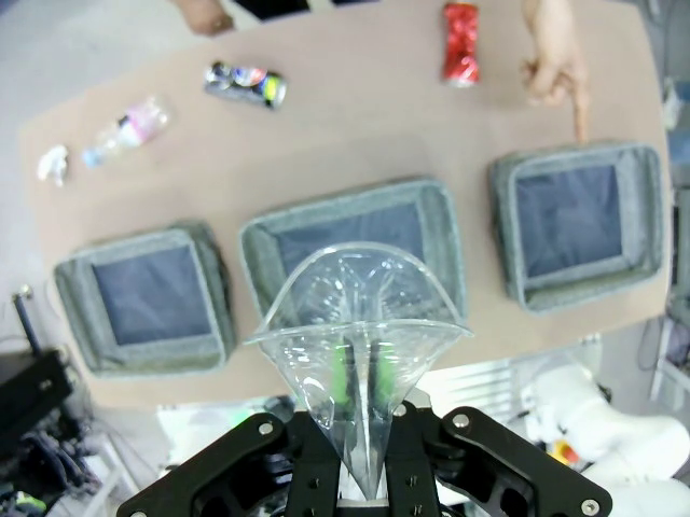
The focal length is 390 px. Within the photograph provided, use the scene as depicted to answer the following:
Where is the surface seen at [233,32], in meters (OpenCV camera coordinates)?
(-0.165, -0.357, 0.515)

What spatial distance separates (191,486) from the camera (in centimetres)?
8.2

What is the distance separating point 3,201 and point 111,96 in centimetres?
160.2

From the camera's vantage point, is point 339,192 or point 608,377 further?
point 608,377

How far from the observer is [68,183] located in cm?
58.1

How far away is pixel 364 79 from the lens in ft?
1.738

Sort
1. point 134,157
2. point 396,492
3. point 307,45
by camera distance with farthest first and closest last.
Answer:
point 134,157, point 307,45, point 396,492

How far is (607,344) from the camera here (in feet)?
5.114

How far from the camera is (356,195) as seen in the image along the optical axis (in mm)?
517

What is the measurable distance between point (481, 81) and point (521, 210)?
0.205 m

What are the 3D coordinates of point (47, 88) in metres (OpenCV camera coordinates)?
(-1.351, -0.822, 1.320)

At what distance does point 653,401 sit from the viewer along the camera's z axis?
162.0 cm

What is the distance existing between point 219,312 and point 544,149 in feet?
1.823

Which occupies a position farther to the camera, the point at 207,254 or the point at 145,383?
the point at 145,383

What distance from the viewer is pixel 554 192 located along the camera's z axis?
1.811 ft

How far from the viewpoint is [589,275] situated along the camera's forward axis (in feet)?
1.903

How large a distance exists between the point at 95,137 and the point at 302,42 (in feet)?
1.249

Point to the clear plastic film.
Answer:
(361, 312)
